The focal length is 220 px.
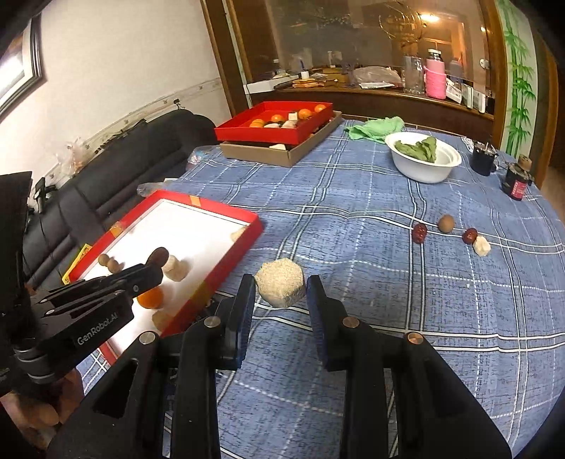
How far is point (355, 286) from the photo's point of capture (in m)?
0.209

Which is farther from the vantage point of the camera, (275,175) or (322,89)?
(322,89)

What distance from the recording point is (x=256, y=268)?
9.78 inches

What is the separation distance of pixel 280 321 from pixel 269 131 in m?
0.380

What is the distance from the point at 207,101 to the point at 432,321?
1.727m

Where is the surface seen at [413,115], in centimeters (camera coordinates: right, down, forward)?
(48.1, -41.0, 59.1)

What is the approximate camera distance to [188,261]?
0.898 ft

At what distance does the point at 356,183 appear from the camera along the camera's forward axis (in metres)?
0.343

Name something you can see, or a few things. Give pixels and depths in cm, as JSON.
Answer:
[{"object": "longan", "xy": [446, 223], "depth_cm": 22.3}, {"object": "green cloth", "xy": [374, 129], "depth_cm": 46.3}, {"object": "beige fruit chunk", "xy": [279, 286], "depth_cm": 11.8}, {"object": "tray", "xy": [226, 212], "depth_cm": 31.7}, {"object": "cardboard box", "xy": [269, 154], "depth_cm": 43.0}]

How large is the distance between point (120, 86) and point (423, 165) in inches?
61.46

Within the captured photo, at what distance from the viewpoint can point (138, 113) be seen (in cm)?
102.1

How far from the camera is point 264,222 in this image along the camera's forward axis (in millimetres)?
310

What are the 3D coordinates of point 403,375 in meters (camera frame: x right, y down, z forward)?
(0.041, 0.048, 0.051)

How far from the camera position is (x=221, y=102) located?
4.696 feet

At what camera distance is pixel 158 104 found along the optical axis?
109.5cm

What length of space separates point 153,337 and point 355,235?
24.2cm

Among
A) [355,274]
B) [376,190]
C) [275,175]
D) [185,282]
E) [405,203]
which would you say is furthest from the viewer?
[275,175]

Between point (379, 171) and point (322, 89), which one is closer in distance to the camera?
point (379, 171)
